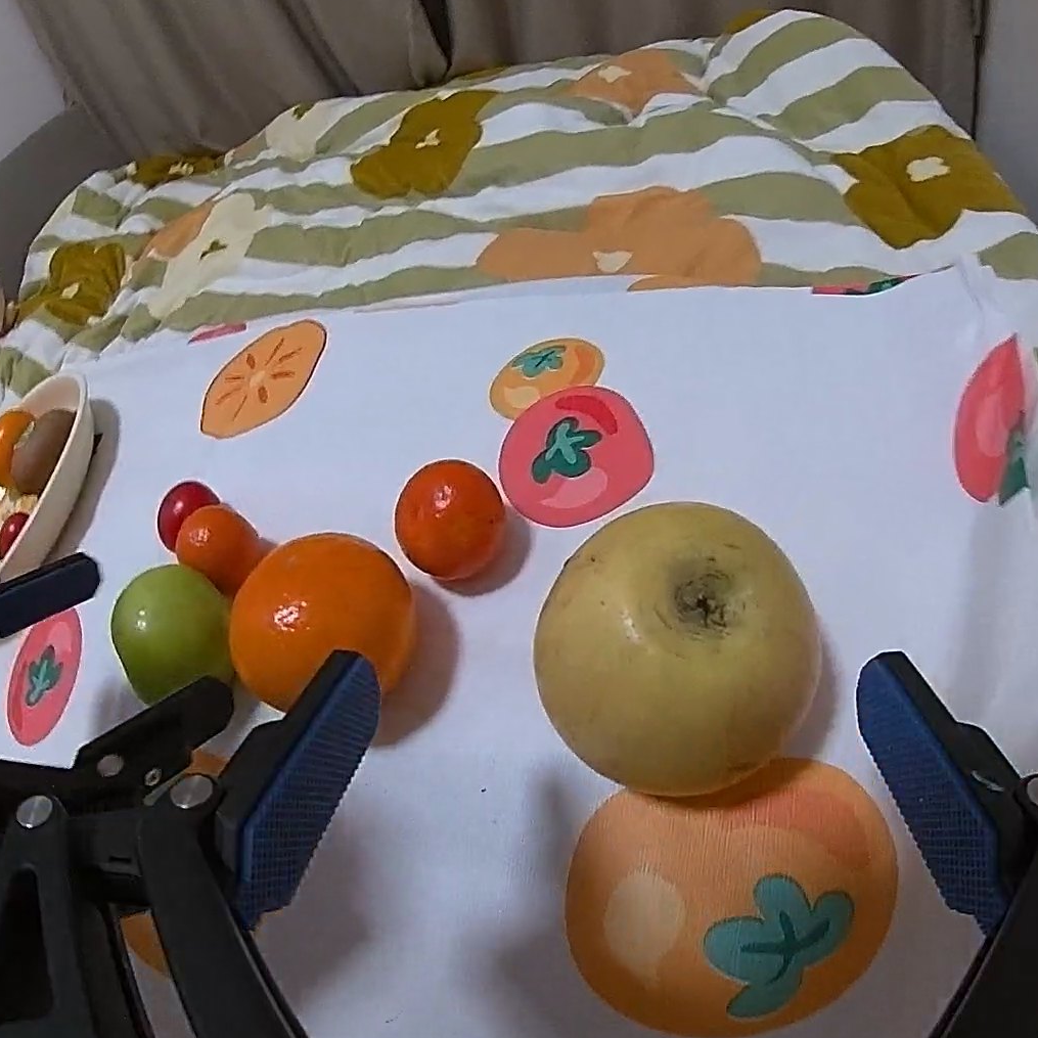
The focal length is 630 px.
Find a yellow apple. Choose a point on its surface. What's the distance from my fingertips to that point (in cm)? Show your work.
Where the fingertips would meet: at (616, 660), depth ≈ 12.9 cm
Yellow apple: at (678, 642), depth ≈ 12.4 cm
Forward = object depth - fingertip depth = 12.4 - 12.9 = -0.5 cm
Right of the fingertips ≈ 1.3 cm
Down from the fingertips ≈ -0.5 cm
Distance = sqrt(forward^2 + right^2 + down^2) = sqrt((-0.5)^2 + 1.3^2 + (-0.5)^2) = 1.5 cm
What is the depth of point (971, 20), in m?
0.77
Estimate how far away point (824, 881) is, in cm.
13.5
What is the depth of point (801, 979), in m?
0.12
